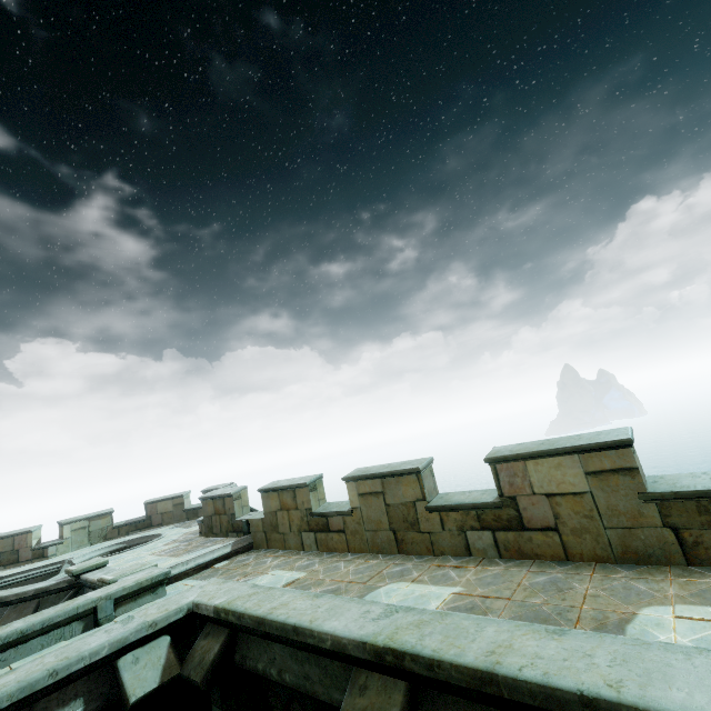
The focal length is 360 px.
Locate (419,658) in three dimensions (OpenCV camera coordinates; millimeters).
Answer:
(597, 2829, 3322)

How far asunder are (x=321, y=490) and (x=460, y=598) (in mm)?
5426

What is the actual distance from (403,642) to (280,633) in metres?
1.89

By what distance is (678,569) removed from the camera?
495 cm

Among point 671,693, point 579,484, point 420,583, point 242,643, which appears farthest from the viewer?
point 420,583

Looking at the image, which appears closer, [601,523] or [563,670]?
[563,670]

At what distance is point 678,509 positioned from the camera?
16.6 ft

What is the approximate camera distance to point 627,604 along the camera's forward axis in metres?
4.40

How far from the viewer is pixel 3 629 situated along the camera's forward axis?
269 inches

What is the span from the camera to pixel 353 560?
823cm

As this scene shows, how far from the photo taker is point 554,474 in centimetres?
607

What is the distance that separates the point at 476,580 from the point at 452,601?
2.35 feet

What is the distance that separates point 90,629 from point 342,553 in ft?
18.1

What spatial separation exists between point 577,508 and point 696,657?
3.43 m

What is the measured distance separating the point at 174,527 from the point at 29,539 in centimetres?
617

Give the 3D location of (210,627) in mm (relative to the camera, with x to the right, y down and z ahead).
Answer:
(-2319, 4346, 5688)

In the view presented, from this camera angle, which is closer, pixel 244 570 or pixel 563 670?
pixel 563 670

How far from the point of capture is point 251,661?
202 inches

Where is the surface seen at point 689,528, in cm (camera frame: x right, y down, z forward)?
(468, 242, 498)

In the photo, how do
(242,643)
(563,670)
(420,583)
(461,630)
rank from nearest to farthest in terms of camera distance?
(563,670) < (461,630) < (242,643) < (420,583)

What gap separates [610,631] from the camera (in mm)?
3992

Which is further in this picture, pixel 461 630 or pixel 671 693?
pixel 461 630

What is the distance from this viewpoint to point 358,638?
3836mm
